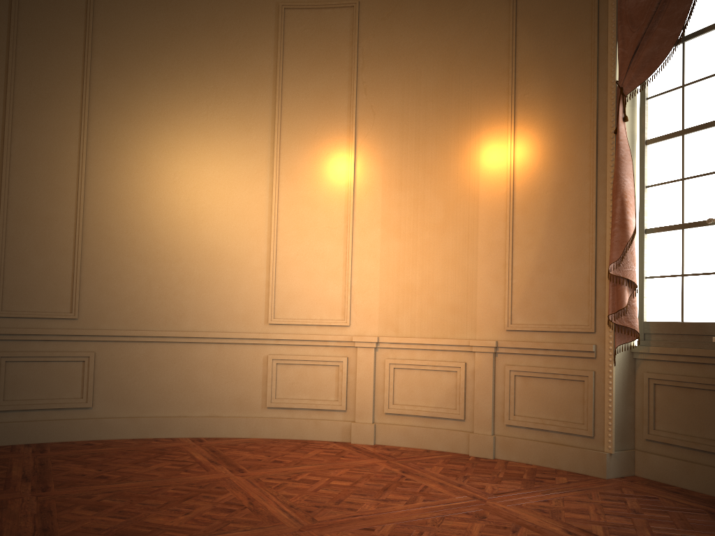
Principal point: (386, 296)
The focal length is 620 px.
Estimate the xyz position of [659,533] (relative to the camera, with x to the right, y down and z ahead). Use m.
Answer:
(1.33, 1.16, 3.02)

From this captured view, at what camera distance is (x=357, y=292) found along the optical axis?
5.24 meters

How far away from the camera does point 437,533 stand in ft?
9.63

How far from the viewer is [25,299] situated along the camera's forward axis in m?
4.80

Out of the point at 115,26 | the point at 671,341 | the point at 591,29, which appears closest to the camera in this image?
the point at 671,341

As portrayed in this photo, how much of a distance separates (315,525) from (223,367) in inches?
100

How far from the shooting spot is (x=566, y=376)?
437 centimetres

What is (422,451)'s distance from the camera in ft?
15.9

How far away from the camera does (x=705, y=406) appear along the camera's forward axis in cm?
384

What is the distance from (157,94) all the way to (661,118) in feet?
13.1

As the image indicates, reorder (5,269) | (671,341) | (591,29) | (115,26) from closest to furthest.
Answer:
1. (671,341)
2. (591,29)
3. (5,269)
4. (115,26)

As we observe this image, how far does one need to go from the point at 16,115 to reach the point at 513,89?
152 inches

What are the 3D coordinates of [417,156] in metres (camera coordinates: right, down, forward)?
(0.26, -1.16, 5.14)

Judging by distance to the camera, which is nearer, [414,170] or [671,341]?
[671,341]

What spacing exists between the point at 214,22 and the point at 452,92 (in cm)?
219

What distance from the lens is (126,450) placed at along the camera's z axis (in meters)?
4.61

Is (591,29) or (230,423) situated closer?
(591,29)

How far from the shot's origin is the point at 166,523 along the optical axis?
2.99m

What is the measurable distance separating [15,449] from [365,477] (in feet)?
8.66

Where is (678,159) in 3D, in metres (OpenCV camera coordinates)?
(1.93, -0.91, 4.09)

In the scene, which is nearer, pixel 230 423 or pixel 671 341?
pixel 671 341

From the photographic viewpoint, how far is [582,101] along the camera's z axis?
4.41m

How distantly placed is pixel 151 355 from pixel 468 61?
3550 millimetres
